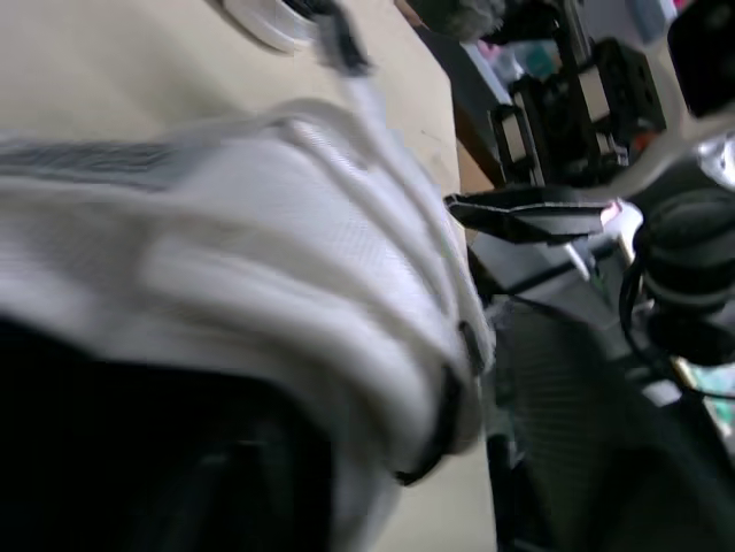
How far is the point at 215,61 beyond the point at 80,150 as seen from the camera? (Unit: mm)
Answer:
114mm
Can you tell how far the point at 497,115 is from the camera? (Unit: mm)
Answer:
200mm
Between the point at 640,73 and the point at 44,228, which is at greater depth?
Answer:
The point at 640,73
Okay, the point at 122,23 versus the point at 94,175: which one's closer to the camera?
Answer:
The point at 94,175
